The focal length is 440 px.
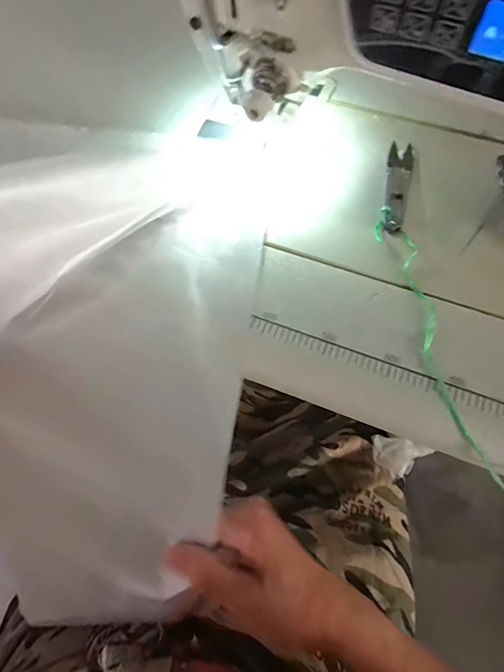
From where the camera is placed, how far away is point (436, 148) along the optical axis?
0.40 metres

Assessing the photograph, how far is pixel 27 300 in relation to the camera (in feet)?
1.14

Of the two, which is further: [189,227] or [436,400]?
[189,227]

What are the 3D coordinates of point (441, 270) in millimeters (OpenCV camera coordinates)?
(158, -54, 364)

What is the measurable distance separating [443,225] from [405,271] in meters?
0.07

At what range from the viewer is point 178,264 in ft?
1.14

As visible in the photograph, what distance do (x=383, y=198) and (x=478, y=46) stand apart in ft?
0.54

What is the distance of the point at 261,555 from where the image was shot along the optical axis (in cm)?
25.7

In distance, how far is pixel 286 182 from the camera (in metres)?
0.40

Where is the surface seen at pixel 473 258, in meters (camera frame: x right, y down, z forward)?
(0.186, -0.065, 0.366)

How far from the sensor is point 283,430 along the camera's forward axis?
57.6 centimetres

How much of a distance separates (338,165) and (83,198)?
0.726 feet

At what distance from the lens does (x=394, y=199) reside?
1.228 feet

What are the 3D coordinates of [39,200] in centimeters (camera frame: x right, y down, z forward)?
(-14.9, -9.5, 30.6)

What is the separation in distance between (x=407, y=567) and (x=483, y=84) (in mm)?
434

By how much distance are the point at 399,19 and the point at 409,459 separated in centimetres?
41.6

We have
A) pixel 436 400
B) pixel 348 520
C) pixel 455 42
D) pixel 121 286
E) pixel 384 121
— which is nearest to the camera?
pixel 455 42

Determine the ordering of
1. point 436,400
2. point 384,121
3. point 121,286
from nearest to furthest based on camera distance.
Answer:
point 436,400 < point 121,286 < point 384,121

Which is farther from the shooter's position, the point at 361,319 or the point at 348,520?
the point at 348,520

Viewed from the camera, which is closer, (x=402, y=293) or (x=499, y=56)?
(x=499, y=56)

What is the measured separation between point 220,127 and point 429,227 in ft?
0.71

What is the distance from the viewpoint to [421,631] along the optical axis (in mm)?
758

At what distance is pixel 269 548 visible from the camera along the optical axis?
260 mm
